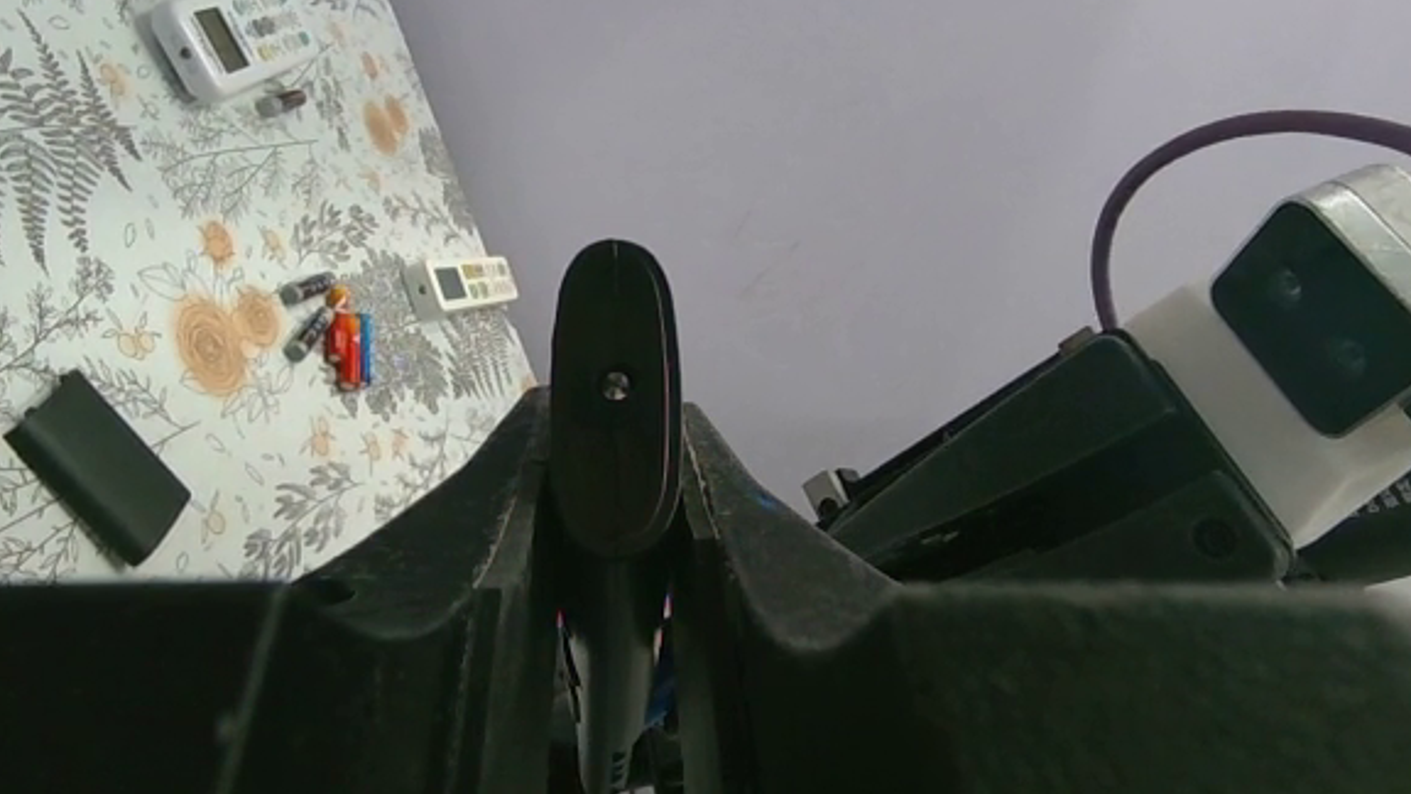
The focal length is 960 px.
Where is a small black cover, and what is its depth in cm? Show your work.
Pixel: (69, 439)
Opposite edges: (40, 405), (164, 530)
Span in the image = √((164 - 40)² + (530 - 405)²) = 176 px
True span ≈ 5.9 cm
Distance = focal length × true span / span in the image = 960 × 5.9 / 176 = 32.2 cm
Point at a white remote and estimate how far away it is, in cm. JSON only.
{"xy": [238, 35], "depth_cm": 47.6}
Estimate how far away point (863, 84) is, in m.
0.746
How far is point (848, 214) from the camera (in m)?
0.763
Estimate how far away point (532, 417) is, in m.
0.128
